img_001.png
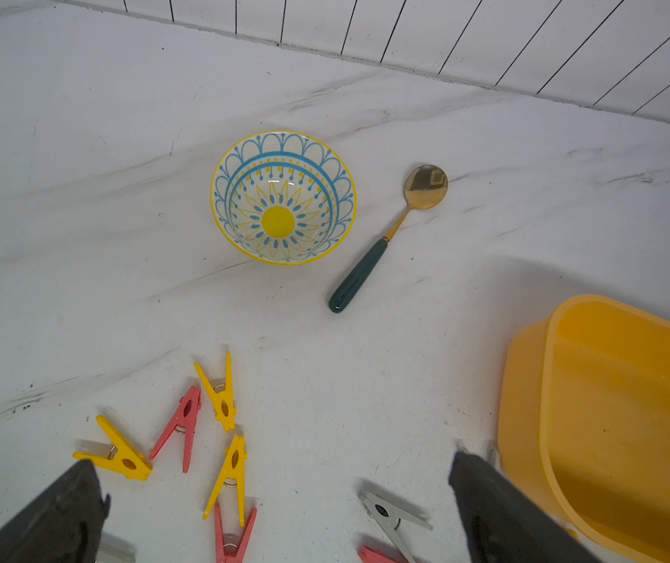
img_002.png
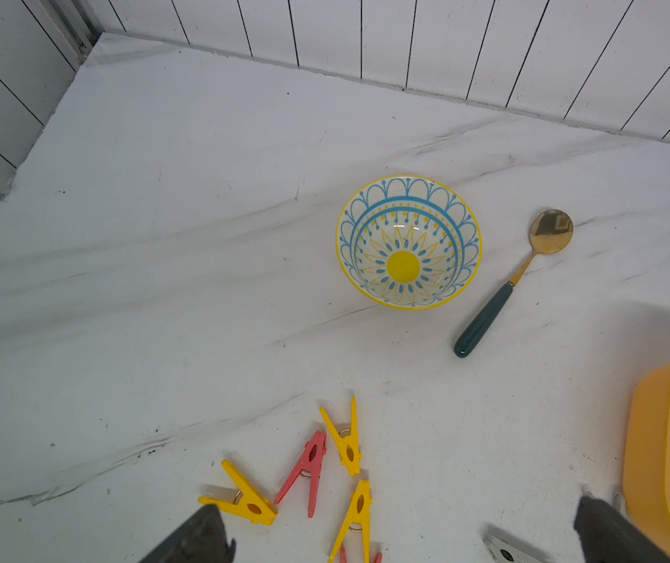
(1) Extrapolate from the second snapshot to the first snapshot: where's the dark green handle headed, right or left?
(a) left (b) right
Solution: (a)
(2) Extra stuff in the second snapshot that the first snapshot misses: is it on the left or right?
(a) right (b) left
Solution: (b)
